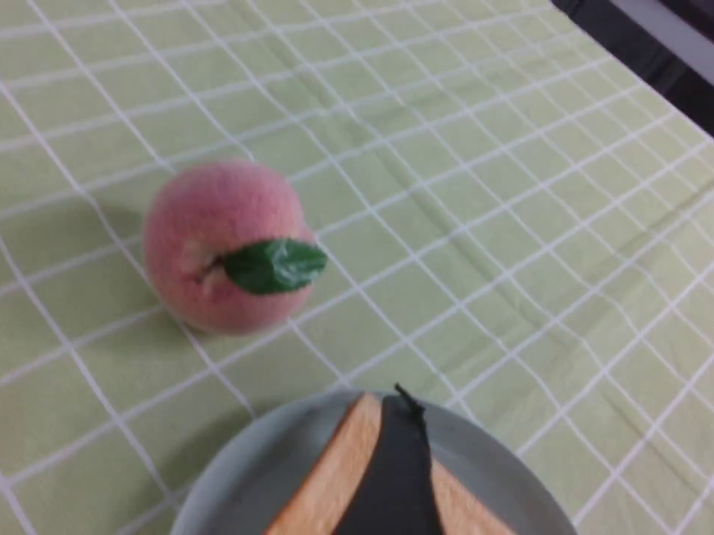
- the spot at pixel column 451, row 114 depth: 52.9 centimetres.
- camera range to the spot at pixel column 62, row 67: 40.0 centimetres.
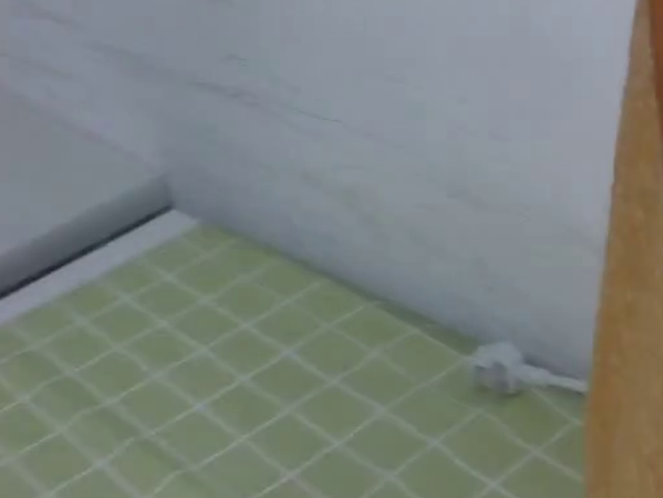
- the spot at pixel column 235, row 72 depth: 89.1 centimetres.
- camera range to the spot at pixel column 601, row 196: 67.3 centimetres.
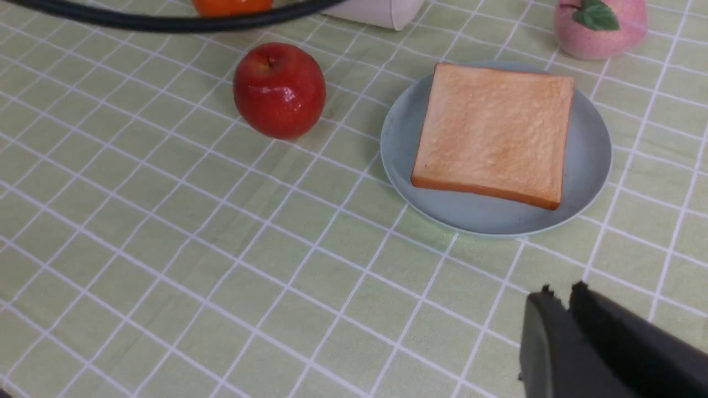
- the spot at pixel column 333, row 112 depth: 48.1 centimetres.
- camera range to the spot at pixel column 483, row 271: 37.6 centimetres.
